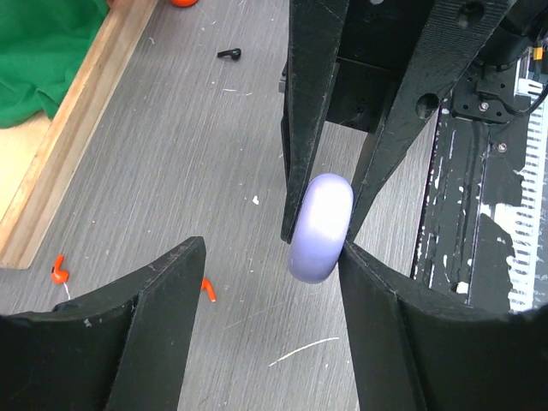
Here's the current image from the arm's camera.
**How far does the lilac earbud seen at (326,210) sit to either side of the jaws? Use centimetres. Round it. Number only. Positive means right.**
+2

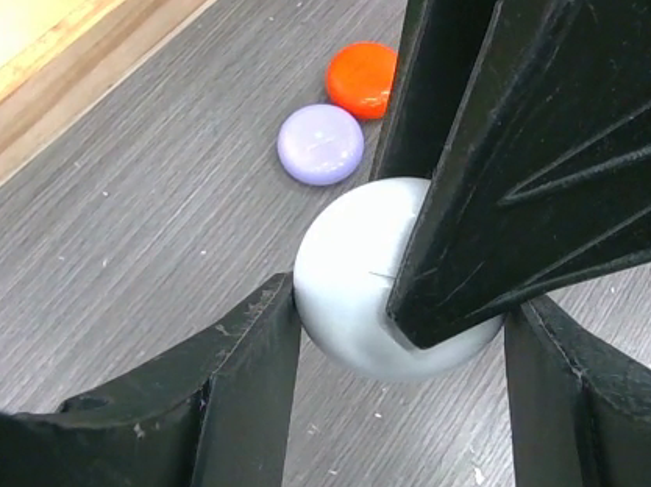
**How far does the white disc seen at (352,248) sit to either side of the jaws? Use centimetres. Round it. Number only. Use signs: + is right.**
-1

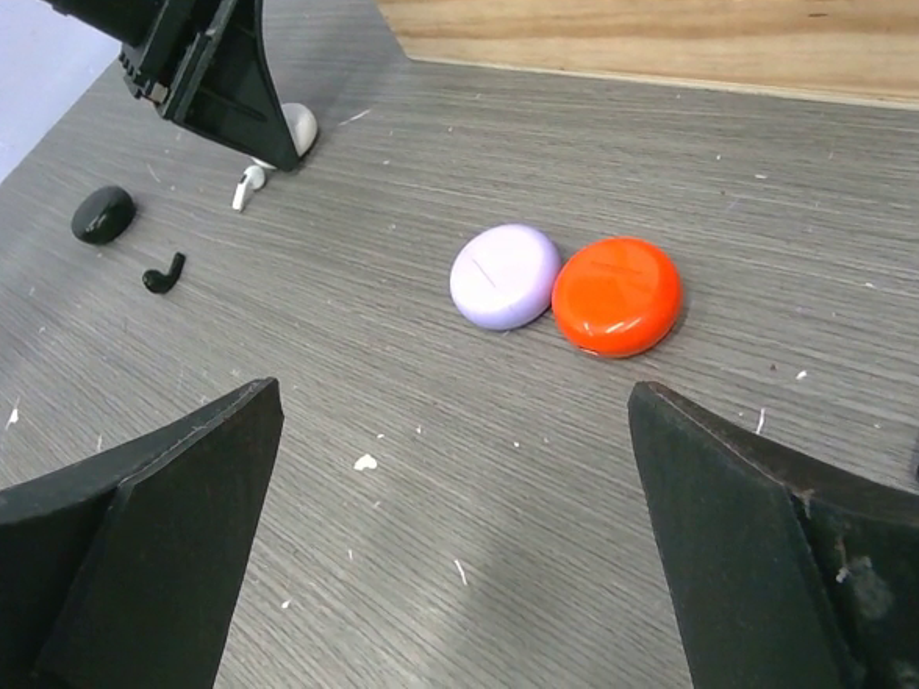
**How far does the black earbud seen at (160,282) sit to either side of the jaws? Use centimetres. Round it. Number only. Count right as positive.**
-19

